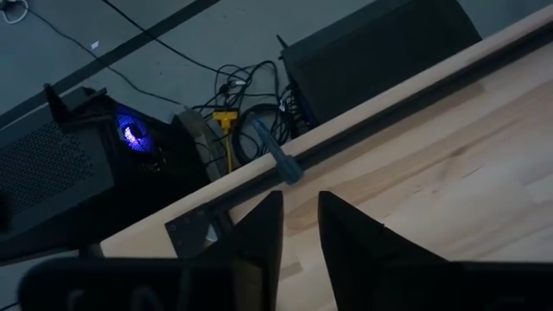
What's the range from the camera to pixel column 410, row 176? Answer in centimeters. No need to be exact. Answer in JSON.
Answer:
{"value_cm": 34}
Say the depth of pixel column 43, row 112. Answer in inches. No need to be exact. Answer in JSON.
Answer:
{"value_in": 25}
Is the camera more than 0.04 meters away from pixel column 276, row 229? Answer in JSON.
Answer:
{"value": true}
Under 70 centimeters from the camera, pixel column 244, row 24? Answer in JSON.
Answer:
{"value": false}
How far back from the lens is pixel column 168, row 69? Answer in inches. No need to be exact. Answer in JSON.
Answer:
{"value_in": 55}
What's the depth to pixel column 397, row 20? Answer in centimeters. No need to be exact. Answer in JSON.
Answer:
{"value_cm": 72}
